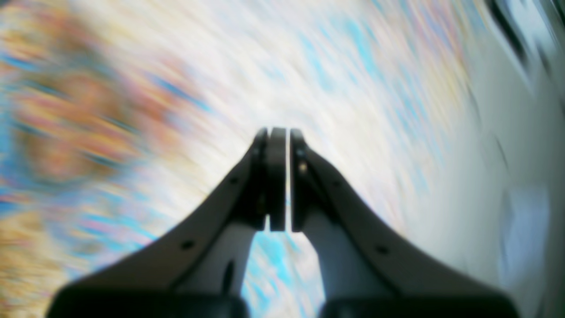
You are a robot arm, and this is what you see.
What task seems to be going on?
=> Possibly handling cloth, but it's unclear
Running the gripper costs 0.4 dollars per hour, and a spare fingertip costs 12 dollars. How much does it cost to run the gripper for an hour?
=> It costs 0.4 dollars per hour to run the gripper.
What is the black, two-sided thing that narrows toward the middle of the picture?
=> The gripper's fingers
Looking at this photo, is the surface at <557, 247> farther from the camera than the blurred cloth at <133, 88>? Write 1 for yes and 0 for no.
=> 1
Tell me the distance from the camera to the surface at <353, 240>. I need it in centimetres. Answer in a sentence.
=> It's about 6.0 cm away.
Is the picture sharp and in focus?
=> No, it's very blurry.
